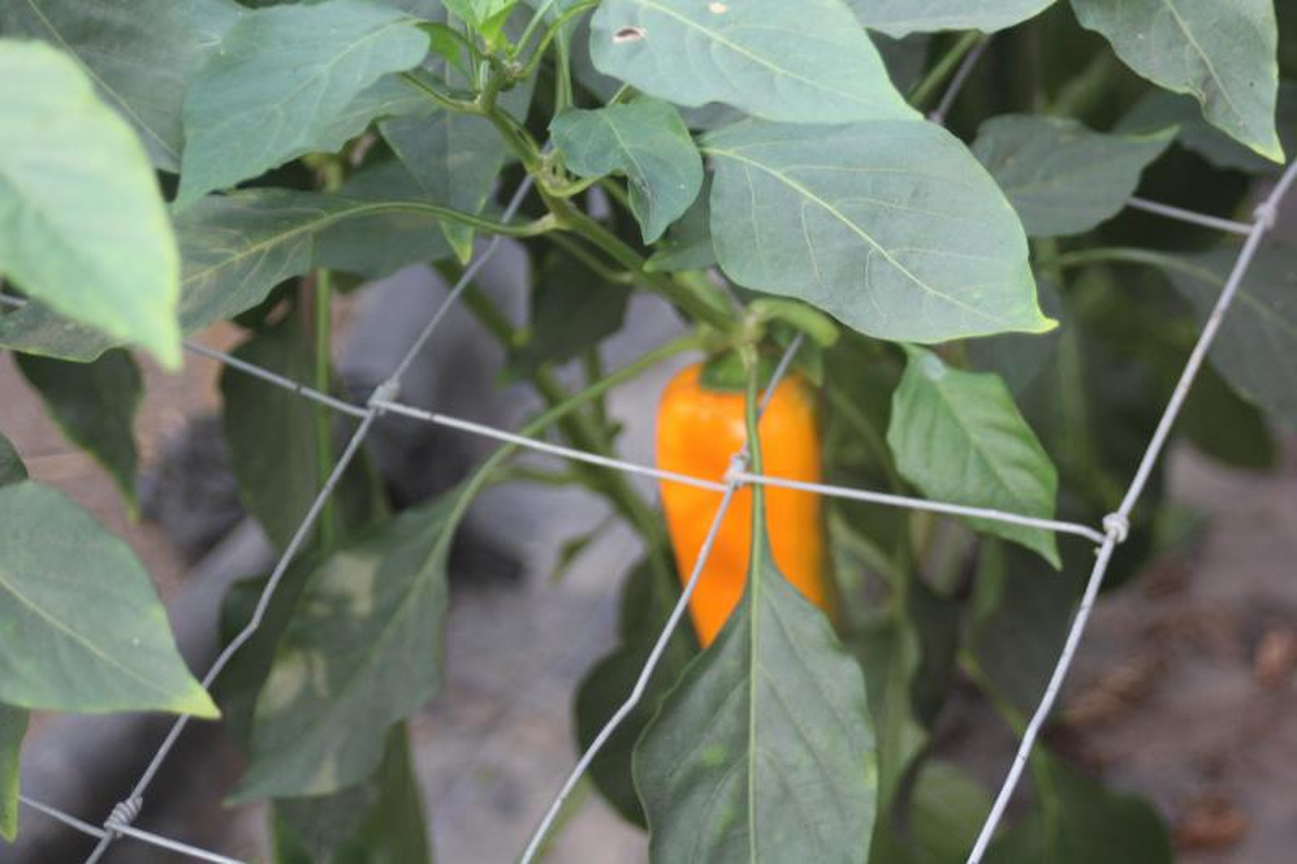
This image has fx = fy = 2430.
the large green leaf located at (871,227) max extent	5.0 inches
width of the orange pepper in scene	2.8 inches
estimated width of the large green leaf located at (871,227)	3.0 inches
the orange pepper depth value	43.0 inches
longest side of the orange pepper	4.8 inches
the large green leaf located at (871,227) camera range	34.4 inches
